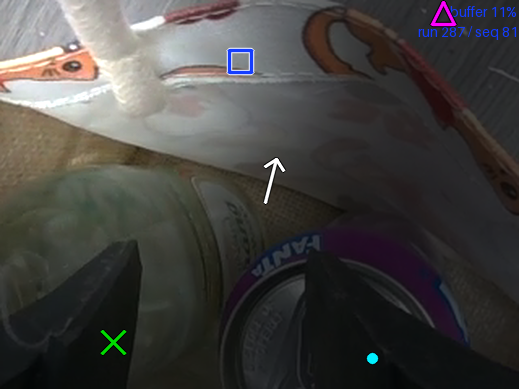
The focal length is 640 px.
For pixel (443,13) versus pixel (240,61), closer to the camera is pixel (240,61).
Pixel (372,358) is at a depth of 8.6 cm.
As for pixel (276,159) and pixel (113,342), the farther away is pixel (276,159).
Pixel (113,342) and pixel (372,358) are 4.2 cm apart.
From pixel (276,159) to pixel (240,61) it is 7.9 cm.
